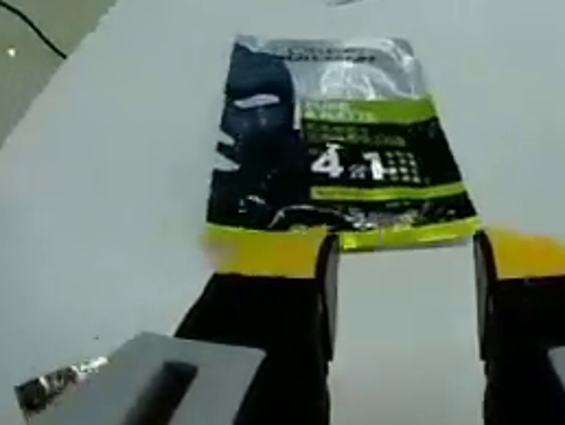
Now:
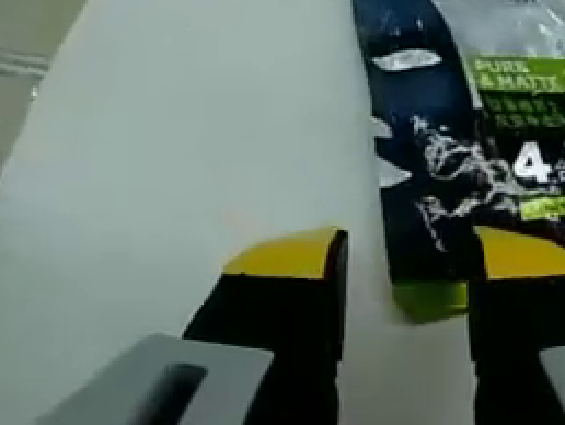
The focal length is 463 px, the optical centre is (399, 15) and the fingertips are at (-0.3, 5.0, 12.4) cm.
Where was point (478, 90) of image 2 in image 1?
[301, 119]
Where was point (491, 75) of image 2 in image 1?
[316, 110]
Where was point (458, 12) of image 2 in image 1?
[303, 71]
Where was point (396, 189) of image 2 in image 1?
[224, 177]
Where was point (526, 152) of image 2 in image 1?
[326, 156]
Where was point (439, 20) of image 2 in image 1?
[286, 77]
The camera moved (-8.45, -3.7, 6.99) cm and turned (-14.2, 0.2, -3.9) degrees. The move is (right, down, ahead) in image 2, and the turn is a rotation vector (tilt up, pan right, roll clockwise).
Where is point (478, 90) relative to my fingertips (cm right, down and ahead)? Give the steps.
Match in image 1: (301, 119)
Lens distortion: small
Without the rotation = (301, 119) rotated by (14.2, -0.2, 3.9) degrees = (299, -4)
Parallax in x = 299 − 478 = -179 px
Pixels from centre = 299 − 399 = -100 px
Depth = (focal length × move right − pixels from centre × move ahead) / parallax = (463 × (-8.45) − (-100) × 6.99) / (-179) = (-3912.35 − (-699)) / (-179) = -3213.35 / (-179) = 18.0 cm
Right of the camera = (x − centre x) × depth / focal length = (478 − 399) × 18.0 / 463 = 3.1 cm
Down from the camera = (y − centre y) × depth / focal length = (90 − 15) × 18.0 / 463 = 2.9 cm
From the fingertips = (right, down, depth) − fingertips = (3.1, 2.9, 18.0) − (-0.3, 5.0, 12.4) = (3.4, -2.1, 5.6) cm
Is that point where the fingertips would close? no
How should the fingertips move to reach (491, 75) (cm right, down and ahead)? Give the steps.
Match in image 1: (316, 110)
Lens distortion: small
Without the rotation = (316, 110) rotated by (14.2, -0.2, 3.9) degrees = (314, -12)
Parallax in x = 314 − 491 = -177 px
Pixels from centre = 314 − 399 = -85 px
Depth = (focal length × move right − pixels from centre × move ahead) / parallax = (463 × (-8.45) − (-85) × 6.99) / (-177) = (-3912.35 − (-594.15)) / (-177) = -3318.2 / (-177) = 18.7 cm
Right of the camera = (x − centre x) × depth / focal length = (491 − 399) × 18.7 / 463 = 3.7 cm
Down from the camera = (y − centre y) × depth / focal length = (75 − 15) × 18.7 / 463 = 2.4 cm
From the fingertips = (right, down, depth) − fingertips = (3.7, 2.4, 18.7) − (-0.3, 5.0, 12.4) = (4.0, -2.6, 6.3) cm
Is that point where the fingertips would close? no
